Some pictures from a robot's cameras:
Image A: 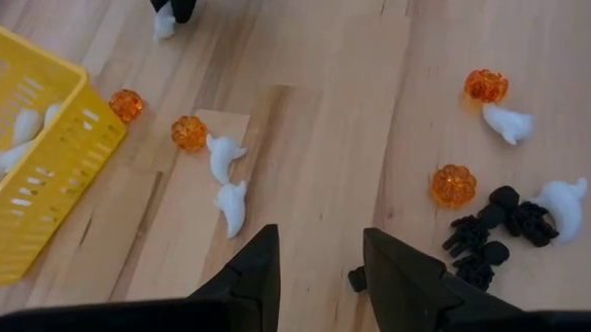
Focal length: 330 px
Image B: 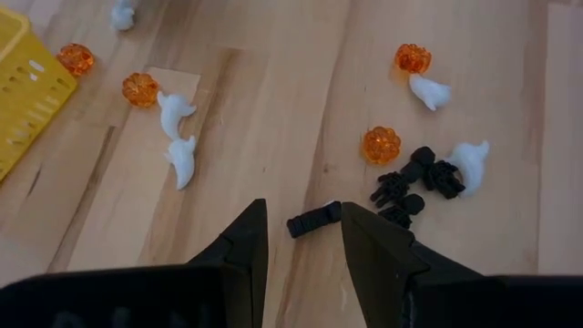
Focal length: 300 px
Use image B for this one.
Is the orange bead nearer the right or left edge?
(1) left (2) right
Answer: (2) right
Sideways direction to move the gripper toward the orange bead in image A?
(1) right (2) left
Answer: (1) right
